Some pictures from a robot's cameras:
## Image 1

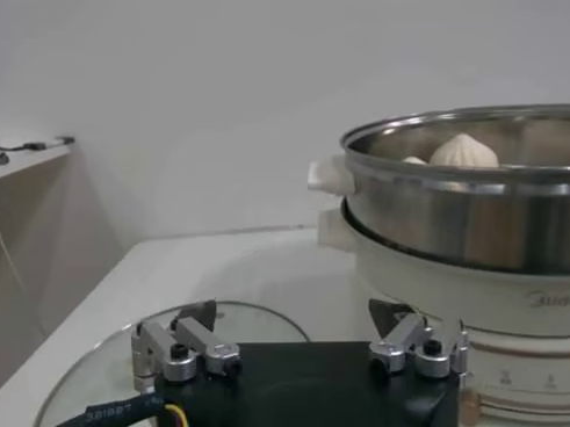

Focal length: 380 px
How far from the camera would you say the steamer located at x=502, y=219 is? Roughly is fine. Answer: 25 centimeters
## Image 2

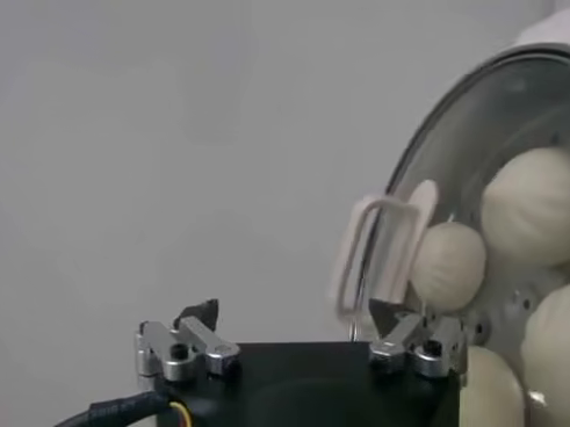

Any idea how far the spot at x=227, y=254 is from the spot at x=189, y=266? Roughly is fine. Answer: 6 centimeters
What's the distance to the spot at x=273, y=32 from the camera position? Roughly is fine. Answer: 53 centimeters
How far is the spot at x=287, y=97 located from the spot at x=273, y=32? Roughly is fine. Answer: 9 centimeters
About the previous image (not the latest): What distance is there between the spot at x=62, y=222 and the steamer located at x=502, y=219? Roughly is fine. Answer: 79 centimeters
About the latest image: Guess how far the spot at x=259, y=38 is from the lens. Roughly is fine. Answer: 53 centimeters
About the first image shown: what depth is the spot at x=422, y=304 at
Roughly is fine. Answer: 32 centimeters
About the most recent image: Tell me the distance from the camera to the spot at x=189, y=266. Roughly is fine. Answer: 57 centimeters
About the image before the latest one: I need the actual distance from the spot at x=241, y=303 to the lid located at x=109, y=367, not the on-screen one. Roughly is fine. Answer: 17 centimeters
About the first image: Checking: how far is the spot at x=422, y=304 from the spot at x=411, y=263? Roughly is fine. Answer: 4 centimeters
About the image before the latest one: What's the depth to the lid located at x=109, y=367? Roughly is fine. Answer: 42 centimeters
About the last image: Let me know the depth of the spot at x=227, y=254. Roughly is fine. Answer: 57 centimeters
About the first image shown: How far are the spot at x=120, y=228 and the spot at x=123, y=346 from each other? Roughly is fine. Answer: 36 centimeters
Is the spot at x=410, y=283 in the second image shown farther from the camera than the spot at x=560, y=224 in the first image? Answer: yes
